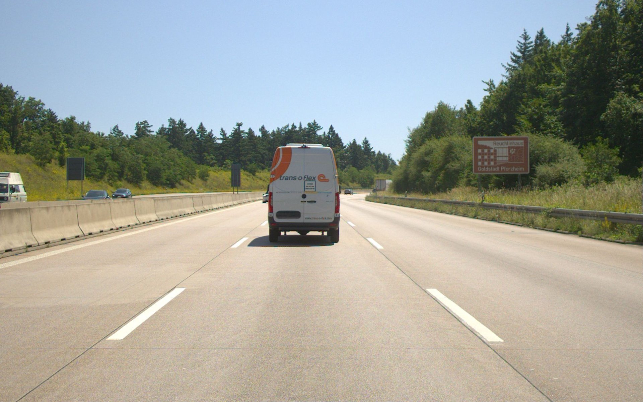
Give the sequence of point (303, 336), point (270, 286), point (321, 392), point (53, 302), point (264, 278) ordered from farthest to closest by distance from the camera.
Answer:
1. point (264, 278)
2. point (270, 286)
3. point (53, 302)
4. point (303, 336)
5. point (321, 392)

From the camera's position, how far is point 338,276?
19.0 m

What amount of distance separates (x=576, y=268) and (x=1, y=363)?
13521 mm

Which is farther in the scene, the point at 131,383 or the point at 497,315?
the point at 497,315

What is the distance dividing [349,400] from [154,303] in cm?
692

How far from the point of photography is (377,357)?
33.3 feet

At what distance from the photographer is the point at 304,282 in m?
17.9

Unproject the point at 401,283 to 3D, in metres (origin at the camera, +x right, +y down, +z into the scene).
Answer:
(1.27, 1.34, 17.78)

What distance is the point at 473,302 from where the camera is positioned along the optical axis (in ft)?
49.0

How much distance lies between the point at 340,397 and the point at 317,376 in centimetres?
82

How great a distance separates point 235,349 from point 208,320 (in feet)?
7.29

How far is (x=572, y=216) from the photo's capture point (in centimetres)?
4200

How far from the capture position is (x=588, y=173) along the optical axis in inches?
2815

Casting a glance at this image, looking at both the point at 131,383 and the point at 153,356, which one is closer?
the point at 131,383

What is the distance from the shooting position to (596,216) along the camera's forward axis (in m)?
37.1

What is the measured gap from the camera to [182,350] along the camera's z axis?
10403 millimetres

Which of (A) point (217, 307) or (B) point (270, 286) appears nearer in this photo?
(A) point (217, 307)

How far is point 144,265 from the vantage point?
21209mm

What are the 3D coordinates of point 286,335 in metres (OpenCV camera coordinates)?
(-0.33, 1.39, 11.54)

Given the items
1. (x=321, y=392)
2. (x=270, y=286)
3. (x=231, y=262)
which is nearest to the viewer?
(x=321, y=392)

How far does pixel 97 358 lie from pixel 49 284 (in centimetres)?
767

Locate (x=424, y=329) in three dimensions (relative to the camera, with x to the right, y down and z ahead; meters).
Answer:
(1.11, 1.38, 12.06)

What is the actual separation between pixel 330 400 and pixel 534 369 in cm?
224
